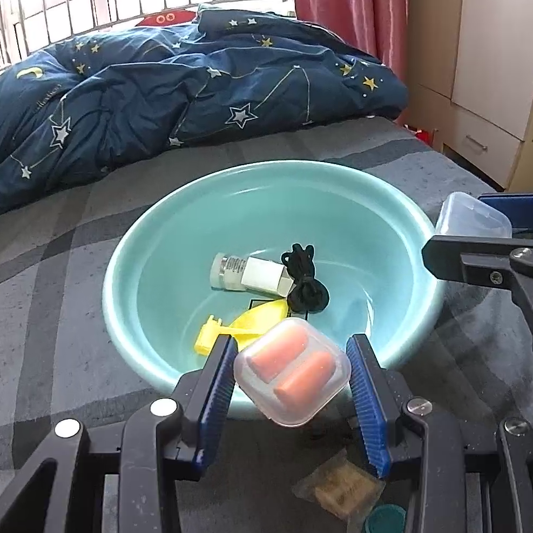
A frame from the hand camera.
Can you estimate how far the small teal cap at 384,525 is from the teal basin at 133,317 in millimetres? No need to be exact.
Approx. 240 millimeters
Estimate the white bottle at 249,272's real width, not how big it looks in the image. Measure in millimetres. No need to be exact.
Approx. 35 millimeters
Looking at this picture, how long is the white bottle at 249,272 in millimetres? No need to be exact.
Approx. 85 millimeters
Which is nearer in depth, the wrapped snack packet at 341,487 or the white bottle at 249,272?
The wrapped snack packet
